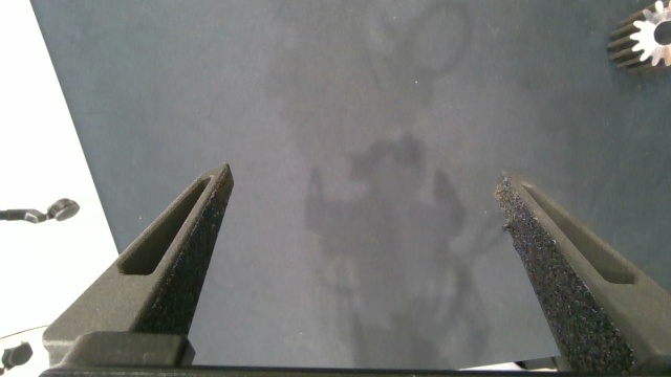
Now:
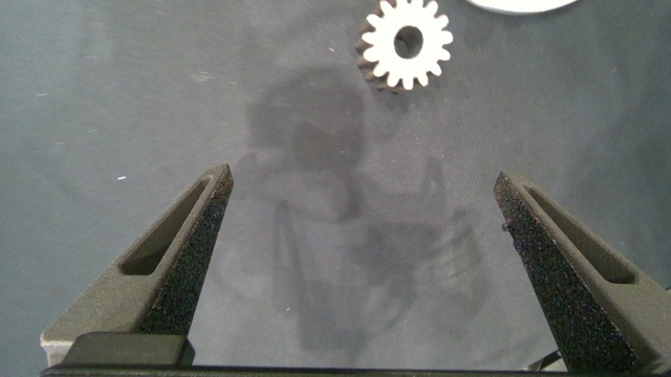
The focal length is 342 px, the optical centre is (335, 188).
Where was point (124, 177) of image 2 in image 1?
[419, 81]
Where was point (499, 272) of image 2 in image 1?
[666, 245]
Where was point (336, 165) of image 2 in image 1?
[561, 115]
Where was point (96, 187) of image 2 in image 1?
[399, 82]
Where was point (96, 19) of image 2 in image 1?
out of view
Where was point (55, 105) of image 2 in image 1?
[400, 25]
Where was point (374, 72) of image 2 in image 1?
[633, 49]
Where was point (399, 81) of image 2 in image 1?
[649, 57]
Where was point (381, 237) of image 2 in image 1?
[575, 179]
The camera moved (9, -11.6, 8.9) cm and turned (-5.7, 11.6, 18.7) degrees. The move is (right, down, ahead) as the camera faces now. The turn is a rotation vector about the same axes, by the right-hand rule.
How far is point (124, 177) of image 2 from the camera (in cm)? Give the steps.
Same point in image 1: (419, 81)
Lens distortion: small
Without the rotation = (419, 81) rotated by (5.7, -11.6, -18.7) degrees = (306, 34)
Parallax in x = 306 - 124 = 182 px
Pixels from centre = 306 - 335 = -29 px
Depth = (focal length × move right - pixels from centre × move ahead) / parallax = (342 × 9 - (-29) × 8.9) / 182 = (3078 - (-258.1)) / 182 = 3336.1 / 182 = 18.3 cm
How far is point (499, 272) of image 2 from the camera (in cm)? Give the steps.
Same point in image 1: (666, 245)
Lens distortion: small
Without the rotation = (666, 245) rotated by (5.7, -11.6, -18.7) degrees = (550, 122)
Parallax in y = 122 - 272 = -150 px
Pixels from centre = 122 - 188 = -66 px
Depth = (focal length × move down - pixels from centre × move ahead) / parallax = (342 × (-11.6) - (-66) × 8.9) / (-150) = (-3967.2 - (-587.4)) / (-150) = -3379.8 / (-150) = 22.5 cm
